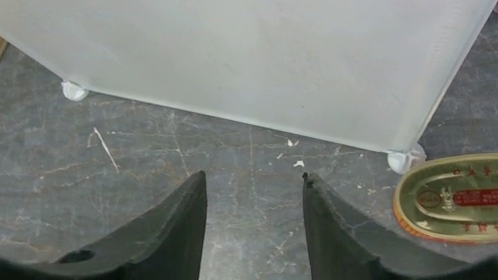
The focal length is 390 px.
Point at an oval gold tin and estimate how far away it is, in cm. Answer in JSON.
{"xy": [467, 197], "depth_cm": 33.4}
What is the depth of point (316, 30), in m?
0.218
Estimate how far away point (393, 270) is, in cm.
6.0
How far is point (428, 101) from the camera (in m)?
0.260
